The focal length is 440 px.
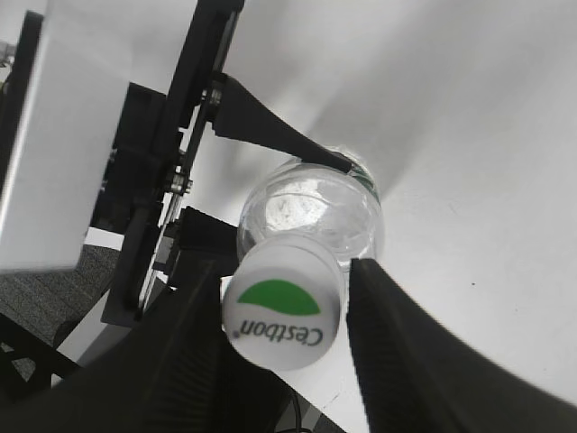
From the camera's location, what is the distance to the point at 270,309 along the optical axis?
109 mm

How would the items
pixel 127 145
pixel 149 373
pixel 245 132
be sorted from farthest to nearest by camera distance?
1. pixel 245 132
2. pixel 127 145
3. pixel 149 373

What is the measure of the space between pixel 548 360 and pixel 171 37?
1.020 feet

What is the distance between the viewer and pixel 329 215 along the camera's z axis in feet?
0.533

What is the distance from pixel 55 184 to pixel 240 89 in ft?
0.295

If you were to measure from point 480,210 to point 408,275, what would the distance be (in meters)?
0.059

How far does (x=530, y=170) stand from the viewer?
0.845 ft

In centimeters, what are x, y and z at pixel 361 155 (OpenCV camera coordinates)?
(4.4, -2.8, 27.5)

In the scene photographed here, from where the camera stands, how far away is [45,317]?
4.152ft

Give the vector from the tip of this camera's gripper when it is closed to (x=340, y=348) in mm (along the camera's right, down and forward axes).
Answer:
(35, 76, 183)

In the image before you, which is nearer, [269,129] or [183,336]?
[183,336]

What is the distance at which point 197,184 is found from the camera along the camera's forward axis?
29.9 centimetres

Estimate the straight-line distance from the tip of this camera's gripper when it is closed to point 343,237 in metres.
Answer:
0.047

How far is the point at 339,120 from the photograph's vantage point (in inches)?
10.75

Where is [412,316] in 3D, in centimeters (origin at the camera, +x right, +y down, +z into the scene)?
(2.4, 2.3, 8.8)

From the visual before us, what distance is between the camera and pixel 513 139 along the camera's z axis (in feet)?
0.840

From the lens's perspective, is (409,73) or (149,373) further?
(409,73)

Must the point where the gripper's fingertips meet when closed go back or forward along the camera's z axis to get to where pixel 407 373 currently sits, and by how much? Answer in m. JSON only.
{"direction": "back", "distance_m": 0.050}

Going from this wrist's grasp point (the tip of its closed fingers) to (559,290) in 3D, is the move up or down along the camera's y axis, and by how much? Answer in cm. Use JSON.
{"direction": "down", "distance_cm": 2.8}

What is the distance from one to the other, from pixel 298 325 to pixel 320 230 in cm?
5.4

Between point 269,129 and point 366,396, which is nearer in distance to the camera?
point 366,396

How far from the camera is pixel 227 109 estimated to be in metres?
0.182

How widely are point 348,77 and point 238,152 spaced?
0.084m

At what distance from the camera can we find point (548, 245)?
26.4 centimetres

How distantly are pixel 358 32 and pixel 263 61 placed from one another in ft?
0.195

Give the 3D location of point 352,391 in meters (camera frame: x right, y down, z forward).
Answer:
(0.043, 0.133, 0.309)

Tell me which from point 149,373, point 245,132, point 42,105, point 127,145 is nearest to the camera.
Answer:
point 149,373
